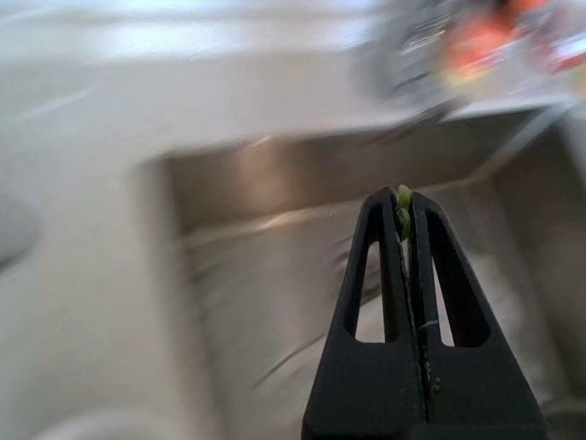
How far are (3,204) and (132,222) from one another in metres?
0.097

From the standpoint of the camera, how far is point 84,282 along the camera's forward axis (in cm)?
39.7

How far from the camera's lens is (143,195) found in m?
0.432

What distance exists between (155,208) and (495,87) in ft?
1.288

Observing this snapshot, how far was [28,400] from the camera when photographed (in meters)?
0.356

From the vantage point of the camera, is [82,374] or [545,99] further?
[545,99]

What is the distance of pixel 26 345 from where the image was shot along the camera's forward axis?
14.62 inches

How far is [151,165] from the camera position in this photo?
17.33 inches

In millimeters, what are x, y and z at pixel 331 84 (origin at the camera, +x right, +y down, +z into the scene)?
(40, -139, 471)

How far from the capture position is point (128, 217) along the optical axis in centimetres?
42.3

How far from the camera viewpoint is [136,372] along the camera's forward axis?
0.374m

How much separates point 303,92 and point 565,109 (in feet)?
1.093

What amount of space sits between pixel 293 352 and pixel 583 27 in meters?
0.415

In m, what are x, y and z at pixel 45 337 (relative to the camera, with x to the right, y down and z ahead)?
(-0.186, 0.089, 0.376)

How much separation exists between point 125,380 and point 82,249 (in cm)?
11.5

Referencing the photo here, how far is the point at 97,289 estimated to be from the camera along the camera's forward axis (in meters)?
0.396

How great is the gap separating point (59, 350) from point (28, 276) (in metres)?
0.065

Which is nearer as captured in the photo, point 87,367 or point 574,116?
point 87,367

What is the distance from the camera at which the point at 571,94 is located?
1.749ft

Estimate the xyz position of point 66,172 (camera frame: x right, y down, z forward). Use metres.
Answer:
(-0.193, -0.041, 0.425)
